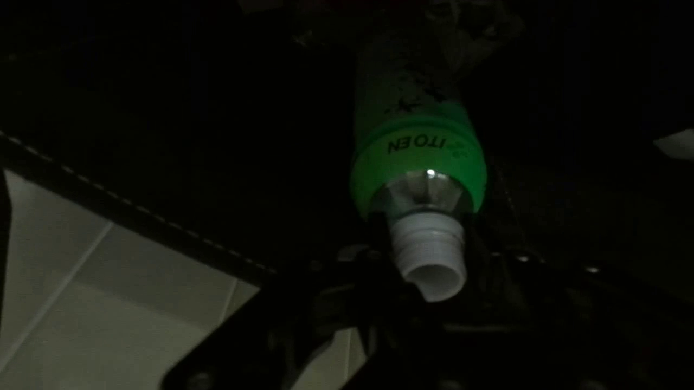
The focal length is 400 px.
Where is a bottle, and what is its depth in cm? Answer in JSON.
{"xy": [418, 180], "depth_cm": 16.6}
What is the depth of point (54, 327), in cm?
19.9
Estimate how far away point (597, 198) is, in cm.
22.9
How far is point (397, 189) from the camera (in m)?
0.17
